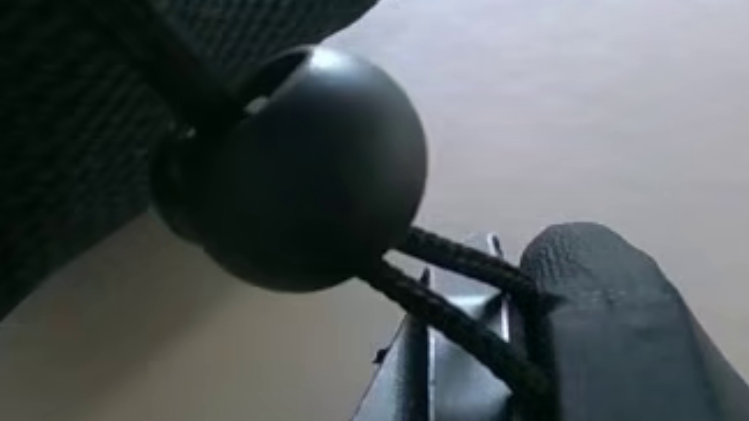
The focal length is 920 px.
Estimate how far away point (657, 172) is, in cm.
19.1
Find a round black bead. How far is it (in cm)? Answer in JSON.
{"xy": [308, 188], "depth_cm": 6.9}
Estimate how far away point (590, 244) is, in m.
0.084
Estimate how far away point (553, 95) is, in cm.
20.8
